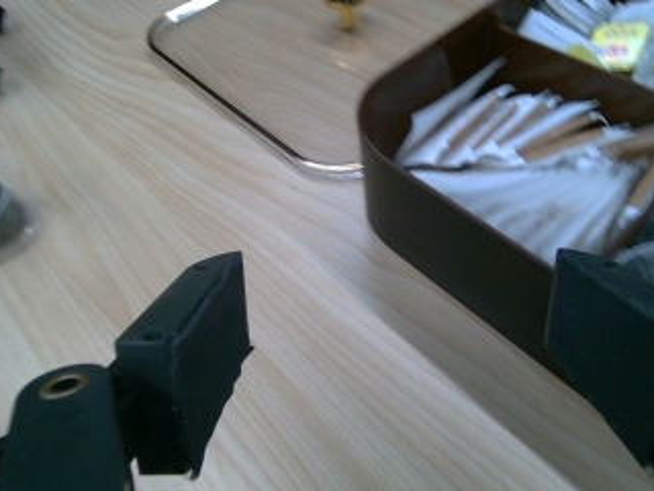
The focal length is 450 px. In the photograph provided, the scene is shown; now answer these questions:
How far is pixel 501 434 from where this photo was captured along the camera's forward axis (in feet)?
0.561

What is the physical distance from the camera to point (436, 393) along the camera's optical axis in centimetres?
18.4

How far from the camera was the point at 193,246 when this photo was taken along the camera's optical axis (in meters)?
0.244

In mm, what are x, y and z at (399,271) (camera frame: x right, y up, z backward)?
(36, -13, -220)

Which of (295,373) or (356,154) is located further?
(356,154)

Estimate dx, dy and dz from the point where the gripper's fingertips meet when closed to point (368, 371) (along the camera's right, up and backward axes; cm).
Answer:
(0.2, -4.8, -8.1)

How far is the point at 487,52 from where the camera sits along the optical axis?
9.54 inches

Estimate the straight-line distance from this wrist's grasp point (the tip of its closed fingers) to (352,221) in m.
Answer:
0.130

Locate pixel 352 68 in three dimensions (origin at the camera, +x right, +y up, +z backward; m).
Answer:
(0.019, 0.127, -0.318)

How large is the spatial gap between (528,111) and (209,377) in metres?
0.213

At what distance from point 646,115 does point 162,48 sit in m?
0.339

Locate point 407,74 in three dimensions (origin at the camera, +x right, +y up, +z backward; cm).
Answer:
(4.0, 8.3, -21.4)

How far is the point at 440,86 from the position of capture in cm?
23.1

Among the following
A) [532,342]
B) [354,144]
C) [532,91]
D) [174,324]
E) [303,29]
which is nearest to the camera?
[174,324]

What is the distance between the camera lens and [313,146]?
0.278 m

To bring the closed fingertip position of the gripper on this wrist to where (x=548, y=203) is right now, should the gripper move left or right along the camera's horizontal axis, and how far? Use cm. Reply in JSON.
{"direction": "right", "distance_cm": 7.3}

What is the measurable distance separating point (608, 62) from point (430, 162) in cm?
11.7

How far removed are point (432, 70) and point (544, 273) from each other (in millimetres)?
128

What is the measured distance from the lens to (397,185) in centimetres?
18.2

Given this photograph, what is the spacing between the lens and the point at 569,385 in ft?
0.583

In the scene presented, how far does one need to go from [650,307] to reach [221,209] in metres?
0.221

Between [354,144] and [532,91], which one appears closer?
[532,91]

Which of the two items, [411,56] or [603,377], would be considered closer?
[603,377]

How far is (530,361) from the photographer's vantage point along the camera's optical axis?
186 millimetres

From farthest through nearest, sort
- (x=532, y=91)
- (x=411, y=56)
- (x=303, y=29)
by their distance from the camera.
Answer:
(x=303, y=29)
(x=532, y=91)
(x=411, y=56)

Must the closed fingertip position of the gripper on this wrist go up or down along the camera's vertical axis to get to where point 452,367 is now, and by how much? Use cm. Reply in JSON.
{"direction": "down", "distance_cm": 4.6}

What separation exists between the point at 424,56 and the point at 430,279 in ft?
0.361
